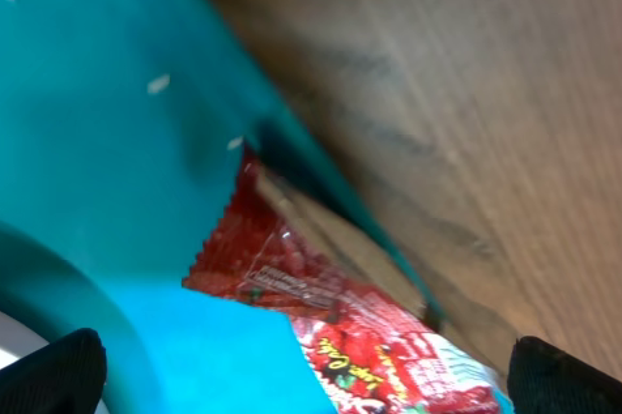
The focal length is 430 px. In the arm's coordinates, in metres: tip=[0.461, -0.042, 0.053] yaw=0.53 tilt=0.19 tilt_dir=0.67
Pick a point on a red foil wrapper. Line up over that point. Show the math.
Red foil wrapper: pixel (280, 274)
Spot straight below the gripper: (286, 276)
Offset right in the image ≈ -0.001 m
Offset up in the image ≈ 0.000 m
Image right, in the arm's axes = (cos(yaw), sin(yaw)) = (cos(0.53), sin(0.53)) = (0.863, 0.506)
Image up, in the arm's axes = (-sin(yaw), cos(yaw)) = (-0.506, 0.863)
Move = offset right × image right + offset up × image up = -0.001 × (0.863, 0.506) + 0.000 × (-0.506, 0.863) = (-0.001, -0.001) m
Target = tip + move = (0.461, -0.042) + (-0.001, -0.001) = (0.460, -0.043) m
Distance to move = √((-0.001)² + (-0.001)²) = 0.001 m
Already lined up (within 0.02 m)? 0.001 < 0.02, so yes
